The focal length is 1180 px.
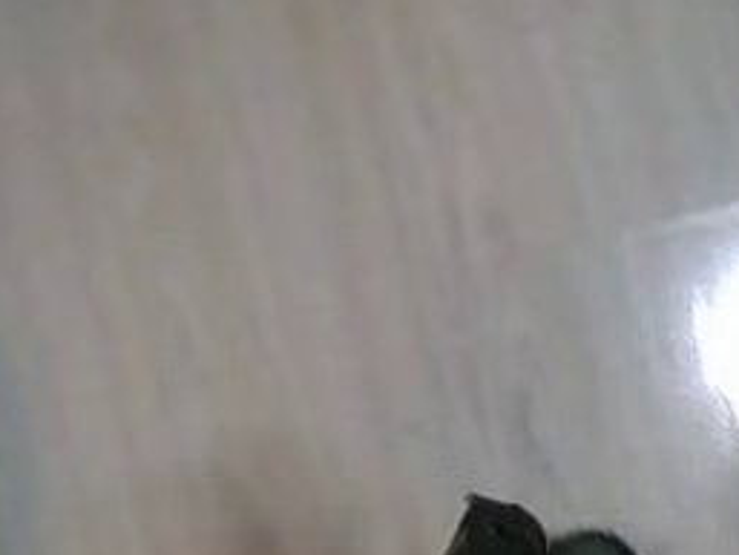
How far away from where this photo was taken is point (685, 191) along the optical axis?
24.83 inches

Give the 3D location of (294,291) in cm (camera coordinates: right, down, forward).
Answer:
(-4.1, 1.0, 66.9)

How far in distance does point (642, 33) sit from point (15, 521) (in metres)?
0.45

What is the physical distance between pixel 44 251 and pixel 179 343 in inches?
3.61

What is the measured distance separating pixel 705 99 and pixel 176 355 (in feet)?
1.07

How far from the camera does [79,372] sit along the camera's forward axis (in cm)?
68.7

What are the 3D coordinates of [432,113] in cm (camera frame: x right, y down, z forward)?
(3.6, -8.9, 66.3)

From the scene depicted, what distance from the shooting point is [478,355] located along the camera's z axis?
2.113 feet

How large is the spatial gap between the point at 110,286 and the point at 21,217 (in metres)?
0.06

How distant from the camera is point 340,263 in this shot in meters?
0.67

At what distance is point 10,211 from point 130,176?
0.07 metres

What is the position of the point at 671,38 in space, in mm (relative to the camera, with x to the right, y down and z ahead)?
(165, -130, 642)

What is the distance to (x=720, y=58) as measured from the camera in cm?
63.5

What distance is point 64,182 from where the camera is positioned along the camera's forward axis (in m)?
0.70

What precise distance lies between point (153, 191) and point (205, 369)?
10.4 centimetres

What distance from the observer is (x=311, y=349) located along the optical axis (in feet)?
2.18

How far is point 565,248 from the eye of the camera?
2.101 feet

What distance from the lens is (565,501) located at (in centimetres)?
63.1
